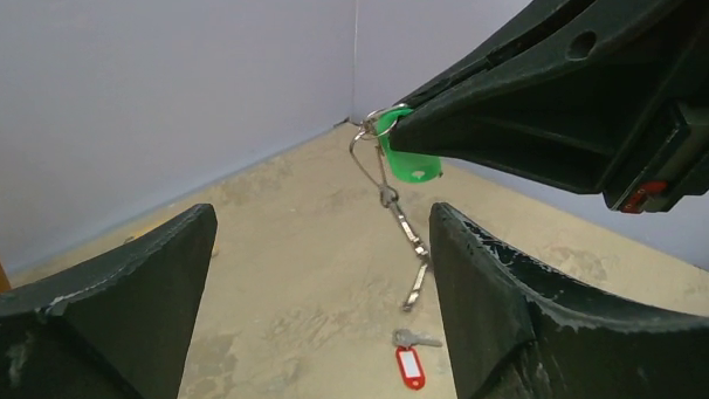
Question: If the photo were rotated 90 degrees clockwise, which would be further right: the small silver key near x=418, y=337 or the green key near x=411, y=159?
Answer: the green key

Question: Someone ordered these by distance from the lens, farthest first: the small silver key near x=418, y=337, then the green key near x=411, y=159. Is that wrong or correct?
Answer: correct

